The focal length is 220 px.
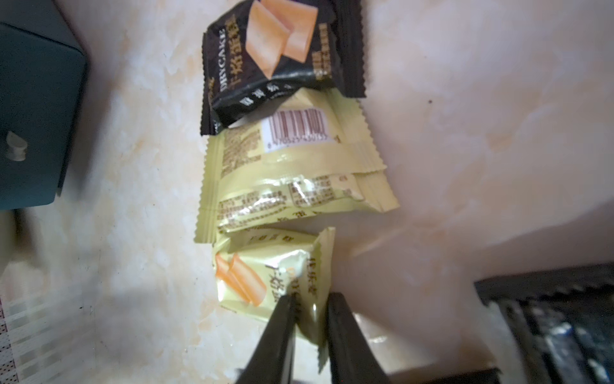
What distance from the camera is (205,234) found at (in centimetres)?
9.5

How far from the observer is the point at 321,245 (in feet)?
0.269

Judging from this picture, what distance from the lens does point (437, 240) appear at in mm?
82

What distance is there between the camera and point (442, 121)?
0.257 ft

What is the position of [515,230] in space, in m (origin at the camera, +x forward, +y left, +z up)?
(0.071, -0.069, -0.013)

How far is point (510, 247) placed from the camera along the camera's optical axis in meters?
0.072

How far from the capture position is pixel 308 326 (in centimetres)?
8.1

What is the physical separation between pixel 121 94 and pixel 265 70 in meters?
0.169

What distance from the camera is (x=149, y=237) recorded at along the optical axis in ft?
0.582

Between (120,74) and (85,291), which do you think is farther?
(85,291)

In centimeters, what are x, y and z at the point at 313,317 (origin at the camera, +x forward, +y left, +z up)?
(8.0, -0.2, -4.5)

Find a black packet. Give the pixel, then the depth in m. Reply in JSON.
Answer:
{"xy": [275, 57], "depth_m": 0.084}

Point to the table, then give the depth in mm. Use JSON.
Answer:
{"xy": [465, 132], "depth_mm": 75}

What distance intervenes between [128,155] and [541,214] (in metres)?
0.256

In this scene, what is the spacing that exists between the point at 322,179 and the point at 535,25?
0.256 ft

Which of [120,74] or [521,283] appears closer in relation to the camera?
[521,283]

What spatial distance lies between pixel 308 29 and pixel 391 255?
0.291 ft

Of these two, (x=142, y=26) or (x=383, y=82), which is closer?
(x=383, y=82)

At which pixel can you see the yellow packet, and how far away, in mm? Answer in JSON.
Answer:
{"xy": [266, 279], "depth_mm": 86}

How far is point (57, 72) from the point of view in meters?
0.175
